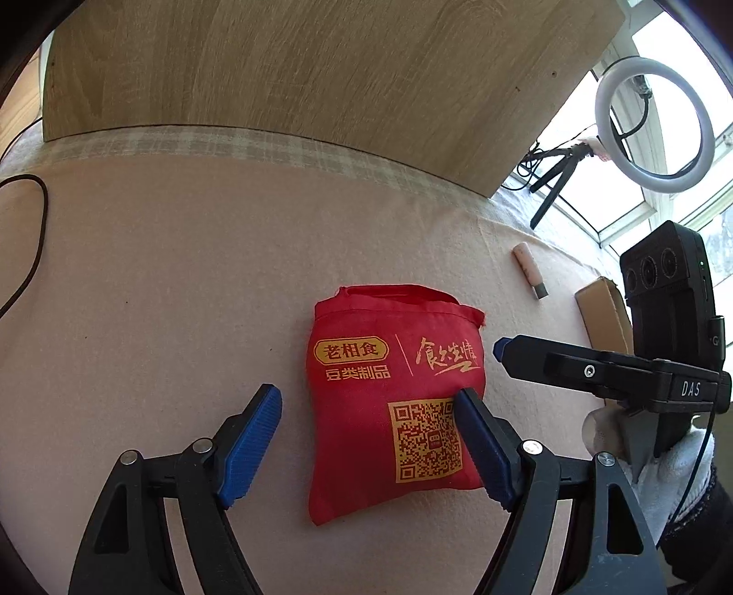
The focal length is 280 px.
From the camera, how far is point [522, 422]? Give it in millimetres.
201 millimetres
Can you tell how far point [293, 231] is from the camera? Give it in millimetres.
169 millimetres
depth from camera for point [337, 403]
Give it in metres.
0.115 metres
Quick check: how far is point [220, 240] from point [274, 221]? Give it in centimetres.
3.8 centimetres
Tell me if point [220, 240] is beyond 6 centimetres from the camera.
Yes
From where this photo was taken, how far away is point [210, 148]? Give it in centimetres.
16.3 centimetres
